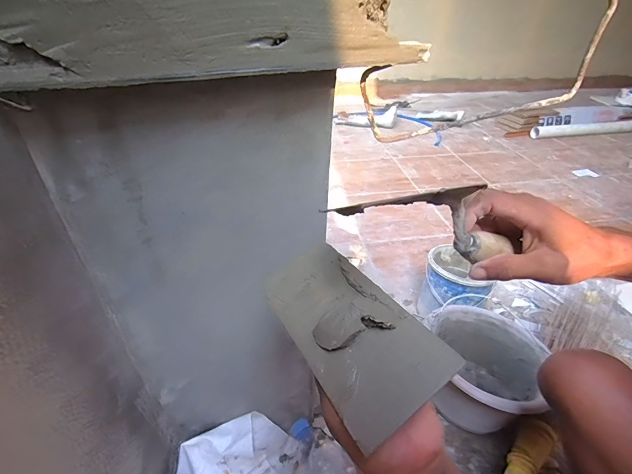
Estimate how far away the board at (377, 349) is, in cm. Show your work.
Opposite edges: (285, 267), (417, 411)
True span ≈ 15.0 cm
Apparent span = √((417 − 285)² + (411 − 267)²) = 195 px
Focal length ≈ 340 px
Depth = focal length × true span ÷ apparent span = 340 × 15.0 ÷ 195 = 26.2 cm
